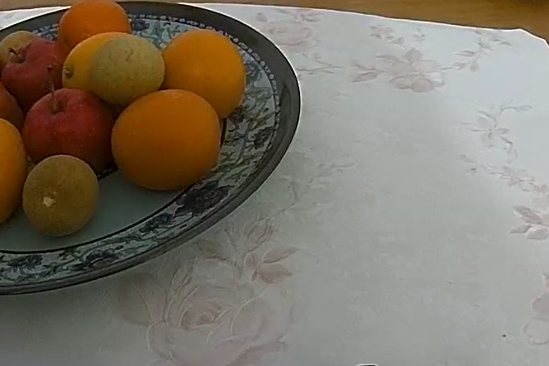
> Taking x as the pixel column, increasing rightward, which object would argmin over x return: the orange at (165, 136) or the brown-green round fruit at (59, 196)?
the brown-green round fruit
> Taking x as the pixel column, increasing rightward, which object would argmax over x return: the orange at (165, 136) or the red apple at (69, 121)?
the orange
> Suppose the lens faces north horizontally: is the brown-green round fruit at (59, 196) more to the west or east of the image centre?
west
